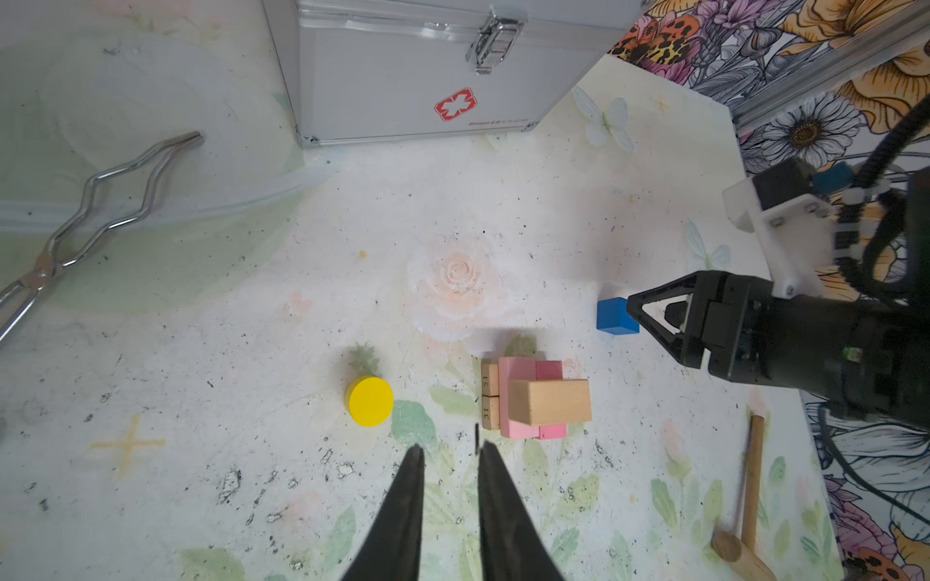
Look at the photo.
the top tan brick left/right of gripper = right
hand move to the red cross-like emblem = 0.2 inches to the right; 3.5 inches up; 9.9 inches forward
gripper approach offset of the top tan brick = 4.6 inches
